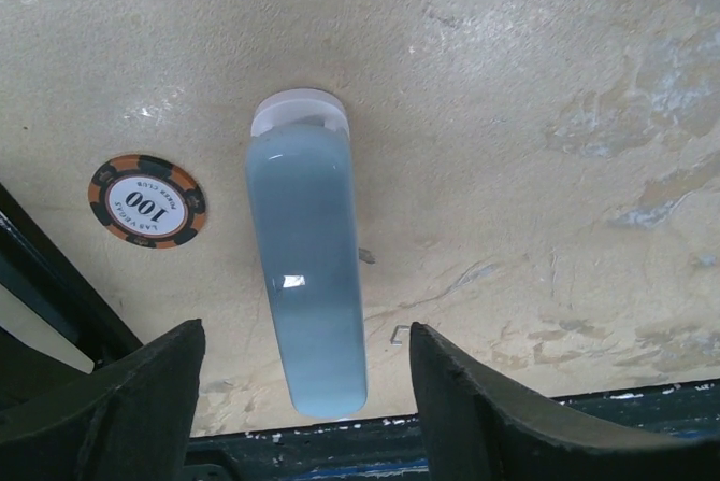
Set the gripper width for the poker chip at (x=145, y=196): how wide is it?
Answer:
Approx. 0.040 meters.
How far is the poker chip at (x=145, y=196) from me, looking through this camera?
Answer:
Approx. 0.161 meters.
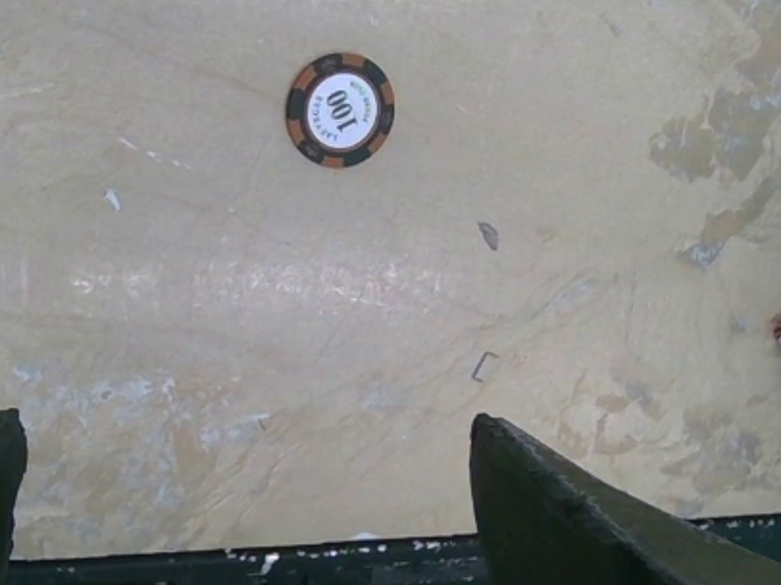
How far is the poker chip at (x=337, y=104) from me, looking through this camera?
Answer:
Approx. 0.289 meters.
